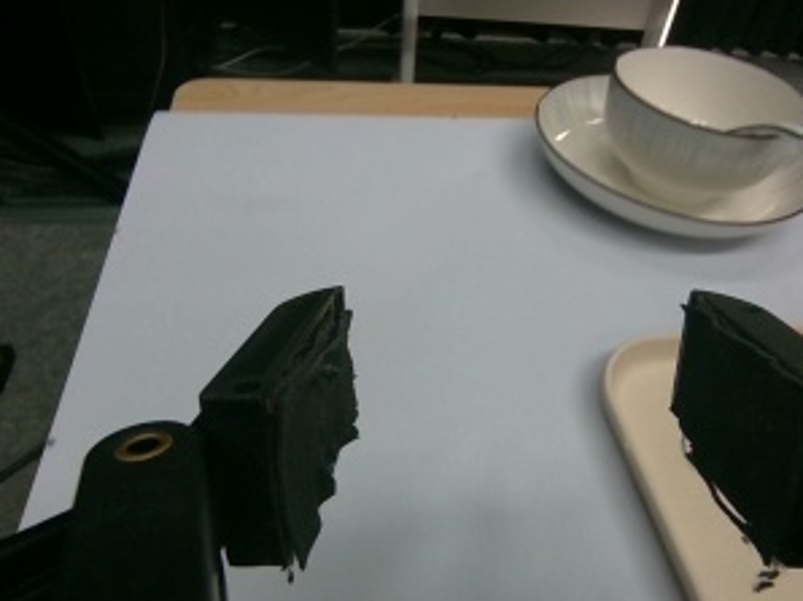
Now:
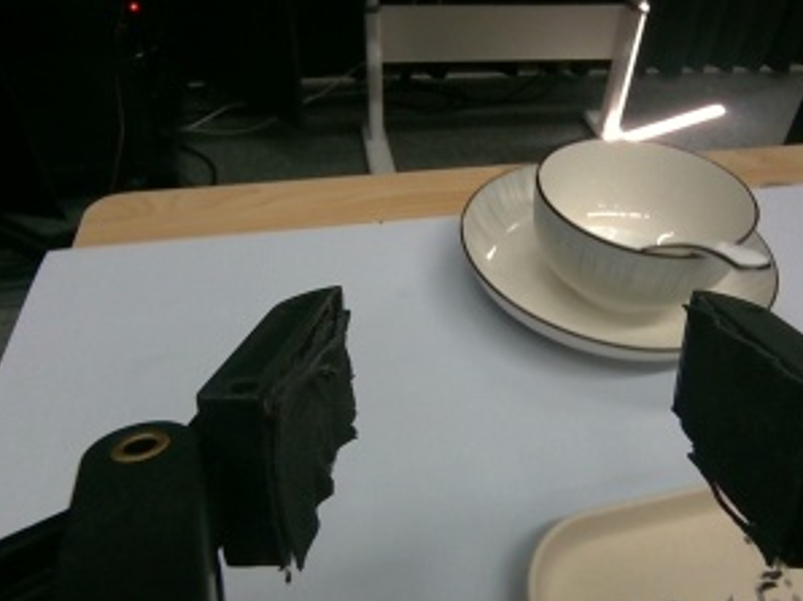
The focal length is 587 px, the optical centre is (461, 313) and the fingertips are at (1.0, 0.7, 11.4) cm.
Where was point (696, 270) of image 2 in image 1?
[759, 151]
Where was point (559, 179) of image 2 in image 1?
[634, 72]
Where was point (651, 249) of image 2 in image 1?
[720, 129]
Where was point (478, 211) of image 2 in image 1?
[549, 109]
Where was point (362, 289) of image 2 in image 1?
[441, 169]
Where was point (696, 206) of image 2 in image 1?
[755, 110]
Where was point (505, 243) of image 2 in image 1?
[574, 137]
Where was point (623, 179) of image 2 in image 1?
[693, 80]
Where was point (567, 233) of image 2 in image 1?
[642, 117]
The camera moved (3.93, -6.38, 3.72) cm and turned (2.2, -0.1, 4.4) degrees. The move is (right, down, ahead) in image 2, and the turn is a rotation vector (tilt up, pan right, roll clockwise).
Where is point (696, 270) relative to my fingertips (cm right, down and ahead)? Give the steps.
Match in image 1: (759, 151)
Lens distortion: small
Corrected for the turn = (759, 151) rotated by (-2.2, 0.1, -4.4) degrees = (745, 153)
Parallax in y = 153 - 270 = -117 px
Pixels from centre = 153 - 313 = -160 px
Depth = (focal length * move down - pixels from centre * move ahead) / parallax = (587 * (-6.38) - (-160) * 3.72) / (-117) = (-3745.06 - (-595.2)) / (-117) = -3149.86 / (-117) = 26.9 cm
Right of the camera = (x - centre x) * depth / focal length = (696 - 461) * 26.9 / 587 = 10.8 cm
Down from the camera = (y - centre y) * depth / focal length = (270 - 313) * 26.9 / 587 = -2.0 cm
From the fingertips = (right, down, depth) - fingertips = (10.8, -2.0, 26.9) - (1.0, 0.7, 11.4) = (9.8, -2.7, 15.5) cm
Between the fingers? no
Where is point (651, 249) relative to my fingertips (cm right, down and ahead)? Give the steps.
Match in image 1: (720, 129)
Lens distortion: small
Corrected for the turn = (720, 129) rotated by (-2.2, 0.1, -4.4) degrees = (704, 134)
Parallax in y = 134 - 249 = -115 px
Pixels from centre = 134 - 313 = -179 px
Depth = (focal length * move down - pixels from centre * move ahead) / parallax = (587 * (-6.38) - (-179) * 3.72) / (-115) = (-3745.06 - (-665.88)) / (-115) = -3079.18 / (-115) = 26.8 cm
Right of the camera = (x - centre x) * depth / focal length = (651 - 461) * 26.8 / 587 = 8.7 cm
Down from the camera = (y - centre y) * depth / focal length = (249 - 313) * 26.8 / 587 = -2.9 cm
From the fingertips = (right, down, depth) - fingertips = (8.7, -2.9, 26.8) - (1.0, 0.7, 11.4) = (7.7, -3.6, 15.4) cm
Between the fingers? no
